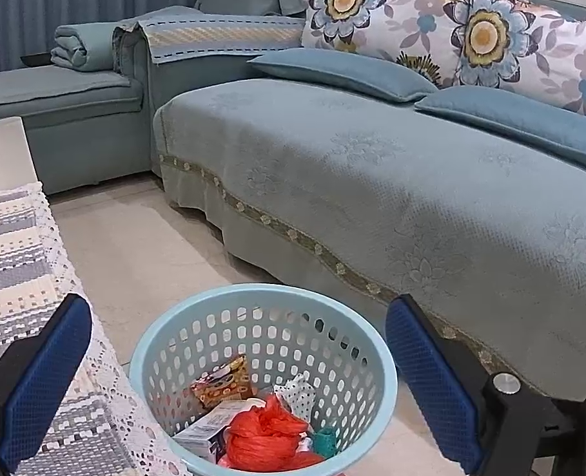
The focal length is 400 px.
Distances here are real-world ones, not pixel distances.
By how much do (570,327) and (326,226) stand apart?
0.495 metres

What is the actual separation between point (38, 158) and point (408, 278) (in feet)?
4.093

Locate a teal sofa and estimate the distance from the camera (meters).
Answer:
(436, 190), 0.614 meters

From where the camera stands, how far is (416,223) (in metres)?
0.627

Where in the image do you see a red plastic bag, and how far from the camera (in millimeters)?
(265, 438), 382 millimeters

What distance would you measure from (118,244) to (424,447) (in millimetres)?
995

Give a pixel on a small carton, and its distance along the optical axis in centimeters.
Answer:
(201, 434), 43.6 centimeters

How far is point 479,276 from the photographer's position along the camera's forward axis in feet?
1.857

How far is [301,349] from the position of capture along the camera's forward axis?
0.518 meters

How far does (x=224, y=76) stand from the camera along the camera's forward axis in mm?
1291

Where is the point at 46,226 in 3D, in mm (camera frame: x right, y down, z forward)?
(-319, -9, 449)

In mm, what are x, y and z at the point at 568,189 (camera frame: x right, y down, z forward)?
(502, -70, 590)

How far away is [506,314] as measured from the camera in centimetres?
54.5

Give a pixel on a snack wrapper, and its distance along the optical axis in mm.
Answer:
(224, 380), 524 mm

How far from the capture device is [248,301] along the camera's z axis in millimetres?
495

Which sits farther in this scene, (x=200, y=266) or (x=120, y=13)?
(x=120, y=13)

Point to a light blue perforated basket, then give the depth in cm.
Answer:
(178, 350), 44.8 cm

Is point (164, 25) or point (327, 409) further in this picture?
point (164, 25)

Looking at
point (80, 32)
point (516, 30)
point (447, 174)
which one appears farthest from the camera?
point (80, 32)

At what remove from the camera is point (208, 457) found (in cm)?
40.8

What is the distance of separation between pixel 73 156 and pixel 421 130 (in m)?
1.164

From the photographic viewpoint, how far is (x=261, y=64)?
50.24 inches
